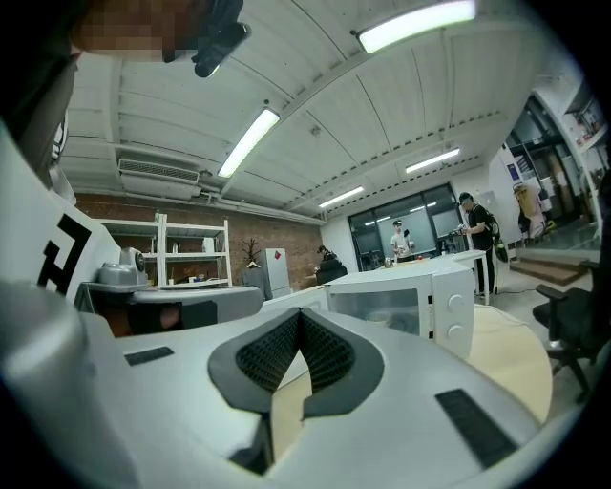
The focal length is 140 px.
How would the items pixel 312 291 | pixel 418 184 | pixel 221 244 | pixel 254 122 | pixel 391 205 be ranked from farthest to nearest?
pixel 391 205 → pixel 418 184 → pixel 221 244 → pixel 254 122 → pixel 312 291

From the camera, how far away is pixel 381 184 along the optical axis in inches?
147.07

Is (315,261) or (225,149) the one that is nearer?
(225,149)

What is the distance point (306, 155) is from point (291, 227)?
2477mm

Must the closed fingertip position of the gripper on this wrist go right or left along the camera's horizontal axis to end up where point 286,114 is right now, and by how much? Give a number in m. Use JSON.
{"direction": "left", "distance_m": 0.168}

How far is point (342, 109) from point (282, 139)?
0.951 meters

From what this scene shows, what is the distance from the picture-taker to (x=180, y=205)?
7.454 feet

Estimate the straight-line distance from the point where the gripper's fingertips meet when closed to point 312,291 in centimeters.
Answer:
35.9

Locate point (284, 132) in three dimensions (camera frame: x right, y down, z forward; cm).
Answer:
(-26.3, -150.4, 177.2)

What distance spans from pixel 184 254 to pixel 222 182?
1593mm

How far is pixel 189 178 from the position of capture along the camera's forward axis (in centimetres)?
184.9

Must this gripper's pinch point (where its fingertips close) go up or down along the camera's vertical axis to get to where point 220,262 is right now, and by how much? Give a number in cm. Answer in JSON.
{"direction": "down", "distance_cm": 39.6}

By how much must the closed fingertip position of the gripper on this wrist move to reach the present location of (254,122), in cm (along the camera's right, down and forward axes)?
(-47.6, -121.7, 107.9)

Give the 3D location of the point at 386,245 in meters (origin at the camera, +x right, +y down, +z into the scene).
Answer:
(2.691, 0.236, 4.285)

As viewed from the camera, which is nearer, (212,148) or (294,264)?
(212,148)

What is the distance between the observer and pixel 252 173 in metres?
2.569

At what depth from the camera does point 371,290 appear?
0.393 m

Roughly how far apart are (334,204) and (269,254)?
3.009 meters

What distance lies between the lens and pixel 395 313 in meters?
0.535

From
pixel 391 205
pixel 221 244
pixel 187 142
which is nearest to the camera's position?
pixel 187 142

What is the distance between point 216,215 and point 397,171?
14.442ft

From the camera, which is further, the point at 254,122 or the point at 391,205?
the point at 391,205

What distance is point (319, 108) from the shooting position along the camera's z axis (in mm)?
1450

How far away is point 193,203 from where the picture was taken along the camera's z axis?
238.0 cm

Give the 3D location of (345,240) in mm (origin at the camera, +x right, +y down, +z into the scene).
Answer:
(1493, 56, 4972)

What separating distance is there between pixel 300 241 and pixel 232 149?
135.72 inches

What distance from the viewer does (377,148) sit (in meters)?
2.270
